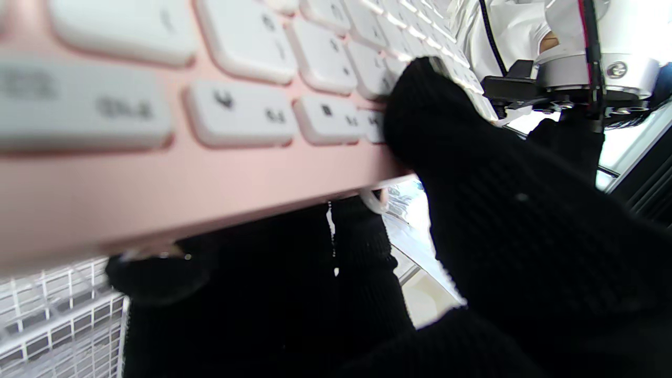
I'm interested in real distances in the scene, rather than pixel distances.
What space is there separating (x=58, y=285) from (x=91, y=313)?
4.6 centimetres

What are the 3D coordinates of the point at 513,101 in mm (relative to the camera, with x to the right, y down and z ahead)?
(160, -77, 241)

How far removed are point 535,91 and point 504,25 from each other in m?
0.813

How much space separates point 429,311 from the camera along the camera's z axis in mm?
768

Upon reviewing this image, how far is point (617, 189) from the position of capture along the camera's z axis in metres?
3.191

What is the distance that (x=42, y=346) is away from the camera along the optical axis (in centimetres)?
19.2

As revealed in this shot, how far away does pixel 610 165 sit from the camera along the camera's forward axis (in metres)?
3.283

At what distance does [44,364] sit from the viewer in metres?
0.199

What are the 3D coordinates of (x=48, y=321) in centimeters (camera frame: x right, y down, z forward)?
(-18.4, 8.6, 18.7)

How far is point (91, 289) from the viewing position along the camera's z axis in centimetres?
20.5

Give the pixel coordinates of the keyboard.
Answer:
(184, 178)

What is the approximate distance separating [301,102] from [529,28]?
1050 millimetres

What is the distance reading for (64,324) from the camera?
0.653 feet

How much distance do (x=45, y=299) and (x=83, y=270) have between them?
25mm

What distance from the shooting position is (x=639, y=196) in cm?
307.6
